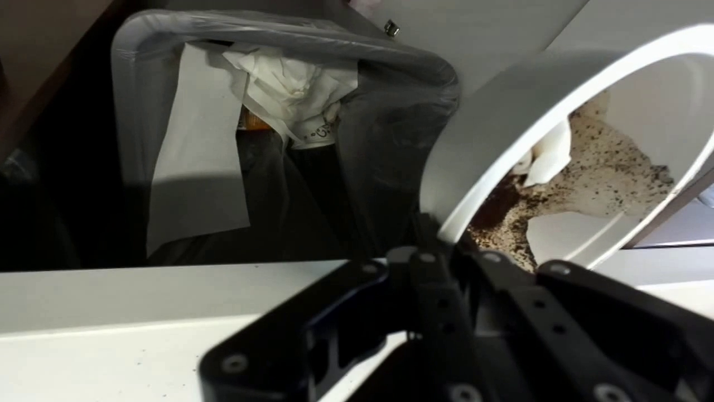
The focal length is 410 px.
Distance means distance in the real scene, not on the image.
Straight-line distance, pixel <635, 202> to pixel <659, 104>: 50mm.
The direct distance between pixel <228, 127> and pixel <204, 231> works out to 166mm.
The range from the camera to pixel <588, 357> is 77mm.
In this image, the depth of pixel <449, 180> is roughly 144mm.
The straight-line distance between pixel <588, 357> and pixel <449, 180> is 77mm.
